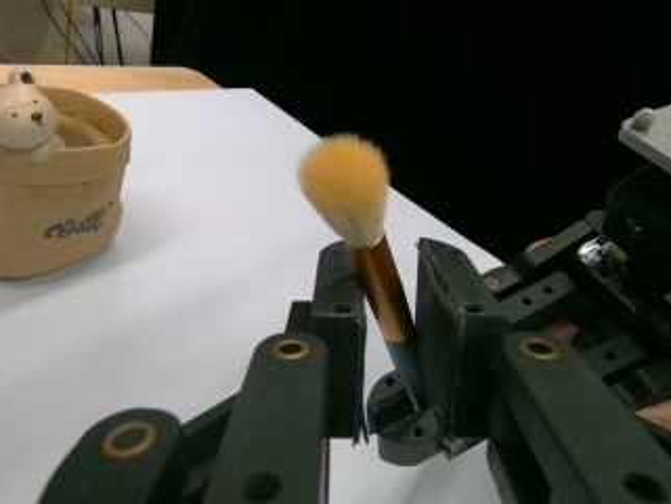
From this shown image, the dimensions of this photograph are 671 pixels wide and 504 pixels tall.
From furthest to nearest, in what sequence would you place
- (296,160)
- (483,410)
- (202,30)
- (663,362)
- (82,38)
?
(82,38) → (202,30) → (296,160) → (663,362) → (483,410)

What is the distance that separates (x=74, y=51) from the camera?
146.6 centimetres

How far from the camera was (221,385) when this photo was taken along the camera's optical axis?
23.8cm

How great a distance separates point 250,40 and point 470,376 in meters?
1.263

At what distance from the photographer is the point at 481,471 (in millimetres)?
256

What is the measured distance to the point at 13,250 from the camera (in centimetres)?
22.3

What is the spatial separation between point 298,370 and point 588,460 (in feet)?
0.128

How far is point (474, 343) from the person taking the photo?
7.8cm

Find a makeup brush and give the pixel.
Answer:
(344, 183)

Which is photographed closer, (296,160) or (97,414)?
(97,414)

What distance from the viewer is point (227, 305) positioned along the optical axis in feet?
0.925

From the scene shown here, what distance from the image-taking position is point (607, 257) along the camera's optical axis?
17.1 centimetres

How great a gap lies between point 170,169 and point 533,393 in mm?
361

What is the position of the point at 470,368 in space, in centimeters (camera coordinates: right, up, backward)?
(2.4, -2.0, -7.9)

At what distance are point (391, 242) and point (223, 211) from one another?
15.5 centimetres

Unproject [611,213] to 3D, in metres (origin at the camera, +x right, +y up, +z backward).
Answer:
(0.097, 0.014, -0.157)

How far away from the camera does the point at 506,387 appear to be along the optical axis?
0.071 meters

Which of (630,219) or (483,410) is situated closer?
(483,410)
